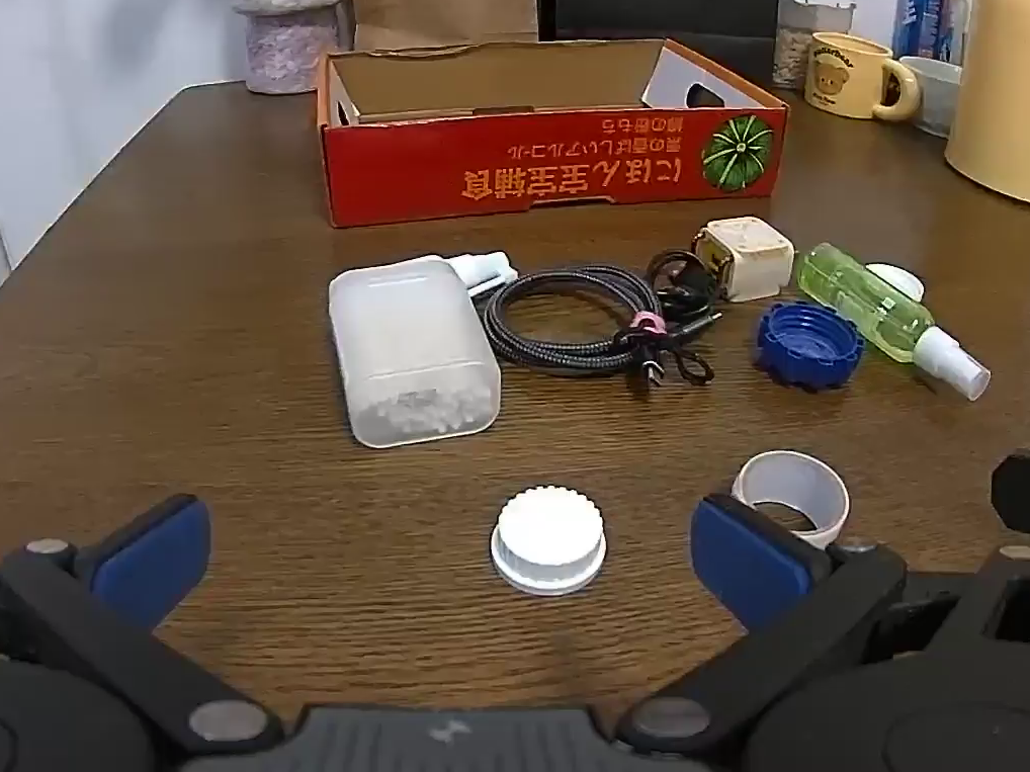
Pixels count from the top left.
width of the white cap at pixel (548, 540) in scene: 40 millimetres.
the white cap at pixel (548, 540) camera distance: 250 millimetres.
